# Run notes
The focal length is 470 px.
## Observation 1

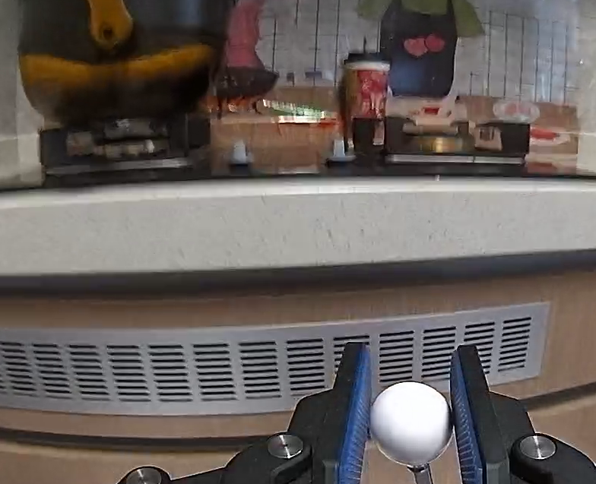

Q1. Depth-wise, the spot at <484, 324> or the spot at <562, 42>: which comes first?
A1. Between the spot at <484, 324> and the spot at <562, 42>, the one closer to the camera is the spot at <484, 324>.

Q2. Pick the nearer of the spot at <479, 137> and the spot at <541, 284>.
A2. From the camera's viewpoint, the closer of the spot at <479, 137> and the spot at <541, 284> is the spot at <541, 284>.

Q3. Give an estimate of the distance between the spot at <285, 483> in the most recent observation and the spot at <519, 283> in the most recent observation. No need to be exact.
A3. The actual distance between the spot at <285, 483> in the most recent observation and the spot at <519, 283> in the most recent observation is close to 14 inches.

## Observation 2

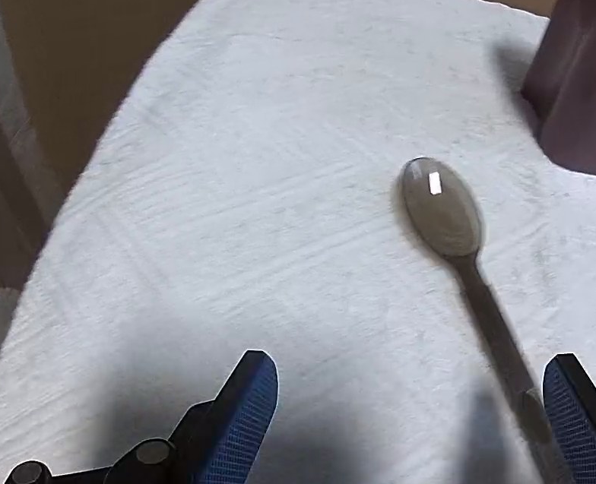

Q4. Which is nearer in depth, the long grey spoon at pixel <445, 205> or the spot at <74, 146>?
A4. When the long grey spoon at pixel <445, 205> and the spot at <74, 146> are compared by distance to the camera, the closer is the long grey spoon at pixel <445, 205>.

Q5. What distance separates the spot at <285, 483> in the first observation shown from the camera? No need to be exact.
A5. From where the picture was taken, the spot at <285, 483> in the first observation shown is about 3 inches away.

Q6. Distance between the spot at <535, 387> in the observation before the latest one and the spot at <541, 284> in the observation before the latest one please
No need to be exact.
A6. A straight line from the spot at <535, 387> in the observation before the latest one to the spot at <541, 284> in the observation before the latest one would be 4 inches long.

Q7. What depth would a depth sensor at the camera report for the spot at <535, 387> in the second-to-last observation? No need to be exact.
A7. The range from the camera to the spot at <535, 387> in the second-to-last observation is 16 inches.

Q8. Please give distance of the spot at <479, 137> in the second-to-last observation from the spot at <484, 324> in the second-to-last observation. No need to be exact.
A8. Going straight from the spot at <479, 137> in the second-to-last observation to the spot at <484, 324> in the second-to-last observation covers 13 inches.

